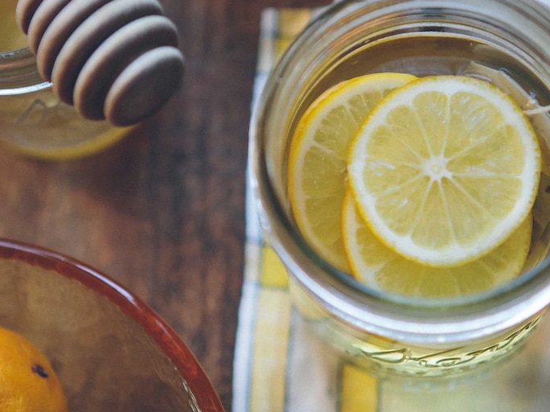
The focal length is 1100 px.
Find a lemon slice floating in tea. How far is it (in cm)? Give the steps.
Location: (330, 158)
Edges: (307, 240), (355, 78)
Size in the image = √((355 - 307)² + (240 - 78)²) = 169 px
Physical size ≈ 4.4 cm
Depth = focal length × physical size / size in the image = 1100 × 4.4 / 169 = 28.6 cm
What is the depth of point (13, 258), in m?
0.317
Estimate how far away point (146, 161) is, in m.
0.373
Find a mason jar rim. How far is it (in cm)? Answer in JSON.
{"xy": [408, 308], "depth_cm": 24.6}
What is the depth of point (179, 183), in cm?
37.0
